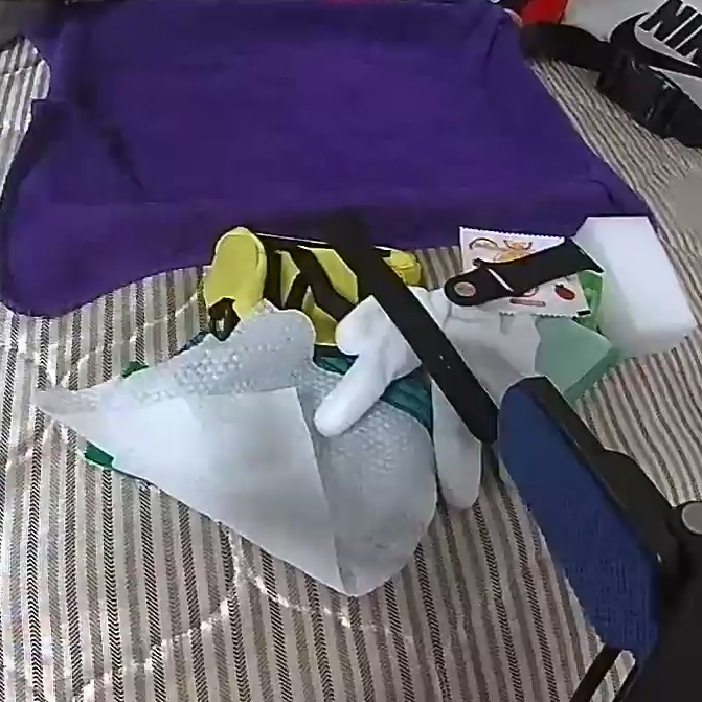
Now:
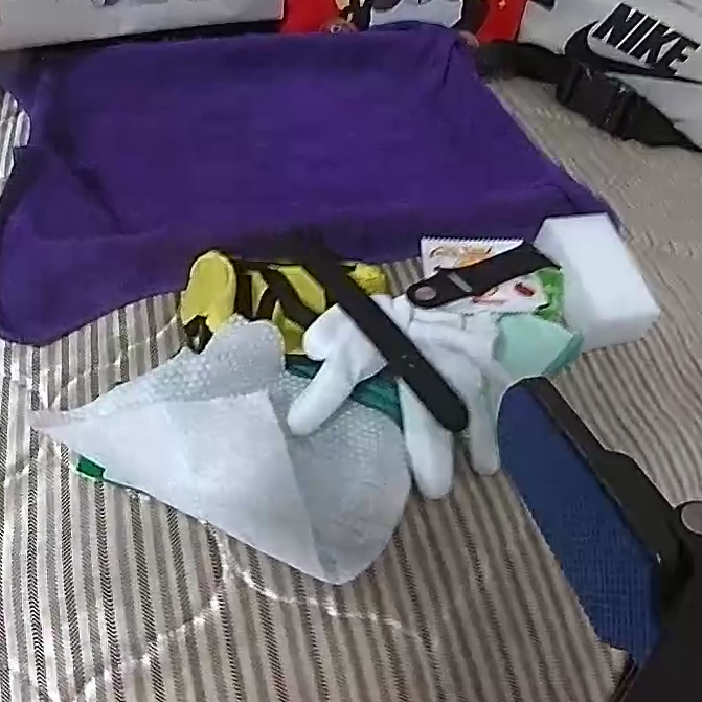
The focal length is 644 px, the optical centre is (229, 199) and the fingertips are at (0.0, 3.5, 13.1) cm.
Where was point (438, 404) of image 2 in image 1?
[471, 410]
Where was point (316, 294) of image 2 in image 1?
[349, 281]
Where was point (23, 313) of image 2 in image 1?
[34, 283]
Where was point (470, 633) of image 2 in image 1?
[483, 651]
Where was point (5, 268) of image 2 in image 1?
[17, 232]
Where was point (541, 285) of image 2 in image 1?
[581, 288]
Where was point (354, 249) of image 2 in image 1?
[394, 235]
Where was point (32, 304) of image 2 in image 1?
[44, 273]
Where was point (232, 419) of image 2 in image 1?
[255, 415]
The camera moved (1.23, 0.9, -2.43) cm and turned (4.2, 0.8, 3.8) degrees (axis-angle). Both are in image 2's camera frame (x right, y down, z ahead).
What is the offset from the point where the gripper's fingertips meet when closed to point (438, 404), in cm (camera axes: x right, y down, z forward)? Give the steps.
In image 1: (471, 410)
Lens distortion: too large to triangulate
Depth ≈ 26.4 cm
Right of the camera ≈ 9.3 cm
Down from the camera ≈ 9.1 cm
Offset = (right, down, depth) − fingertips = (9.3, 9.1, 26.4) − (0.0, 3.5, 13.1) = (9.3, 5.6, 13.3) cm
Is that point where the fingertips would close? no
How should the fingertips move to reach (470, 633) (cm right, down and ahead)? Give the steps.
In image 1: (483, 651)
Lens distortion: too large to triangulate
Depth ≈ 21.3 cm
Right of the camera ≈ 10.2 cm
Down from the camera ≈ 18.4 cm
Offset = (right, down, depth) − fingertips = (10.2, 18.4, 21.3) − (0.0, 3.5, 13.1) = (10.2, 14.9, 8.2) cm
Is that point where the fingertips would close? no
